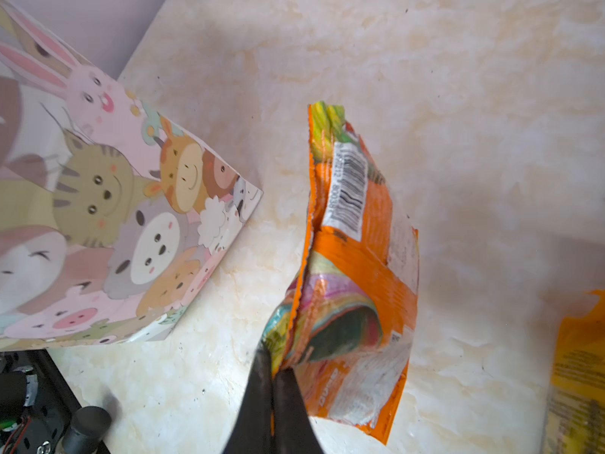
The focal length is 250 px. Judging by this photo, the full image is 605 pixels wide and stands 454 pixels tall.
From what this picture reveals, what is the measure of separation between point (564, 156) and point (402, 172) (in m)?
0.122

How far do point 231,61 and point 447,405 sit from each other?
0.477 m

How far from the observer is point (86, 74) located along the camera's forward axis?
0.116 metres

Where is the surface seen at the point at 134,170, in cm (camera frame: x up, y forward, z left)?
(3.2, 14.2, 10.3)

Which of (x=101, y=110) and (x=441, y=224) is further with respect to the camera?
(x=441, y=224)

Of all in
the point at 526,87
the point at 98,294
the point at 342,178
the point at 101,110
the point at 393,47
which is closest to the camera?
the point at 342,178

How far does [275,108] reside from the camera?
0.343 m

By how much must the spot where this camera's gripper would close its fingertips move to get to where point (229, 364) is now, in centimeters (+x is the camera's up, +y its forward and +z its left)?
(-8.9, 17.1, 6.6)

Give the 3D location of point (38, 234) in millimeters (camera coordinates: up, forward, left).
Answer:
(-3, 101, 120)

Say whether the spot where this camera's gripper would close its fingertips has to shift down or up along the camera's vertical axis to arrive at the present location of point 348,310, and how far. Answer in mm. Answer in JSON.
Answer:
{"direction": "up", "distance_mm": 19}

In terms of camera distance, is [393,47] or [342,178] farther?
[393,47]

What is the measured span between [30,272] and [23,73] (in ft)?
0.271

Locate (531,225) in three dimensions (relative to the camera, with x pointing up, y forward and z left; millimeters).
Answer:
(2, 236, -185)

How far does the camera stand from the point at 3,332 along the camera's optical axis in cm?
12.0

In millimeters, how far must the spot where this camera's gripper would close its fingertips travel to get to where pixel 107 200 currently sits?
117

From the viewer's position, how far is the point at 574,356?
0.193 metres

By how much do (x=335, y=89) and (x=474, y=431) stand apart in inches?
13.13

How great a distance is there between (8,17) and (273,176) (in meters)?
0.243

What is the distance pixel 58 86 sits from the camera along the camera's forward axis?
0.336ft

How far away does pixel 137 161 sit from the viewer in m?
0.144

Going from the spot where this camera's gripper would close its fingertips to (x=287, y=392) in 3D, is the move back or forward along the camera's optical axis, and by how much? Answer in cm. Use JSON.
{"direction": "back", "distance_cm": 2.3}

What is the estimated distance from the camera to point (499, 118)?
0.264 meters

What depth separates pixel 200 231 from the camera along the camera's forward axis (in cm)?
21.5

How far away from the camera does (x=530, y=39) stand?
277 millimetres

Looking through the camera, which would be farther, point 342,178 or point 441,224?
point 441,224

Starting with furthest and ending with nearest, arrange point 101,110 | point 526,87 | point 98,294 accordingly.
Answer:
point 526,87 → point 98,294 → point 101,110

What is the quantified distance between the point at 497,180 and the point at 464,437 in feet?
0.642
